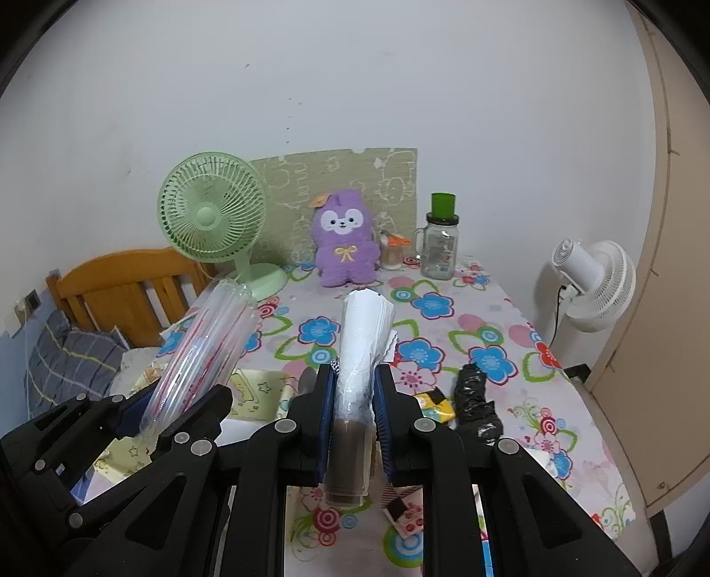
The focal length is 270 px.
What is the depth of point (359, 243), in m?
0.564
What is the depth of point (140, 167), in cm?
51.4
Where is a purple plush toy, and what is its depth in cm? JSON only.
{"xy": [341, 229], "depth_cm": 56.0}
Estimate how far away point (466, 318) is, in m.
0.463
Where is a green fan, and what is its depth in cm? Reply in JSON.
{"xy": [213, 197], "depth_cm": 39.6}
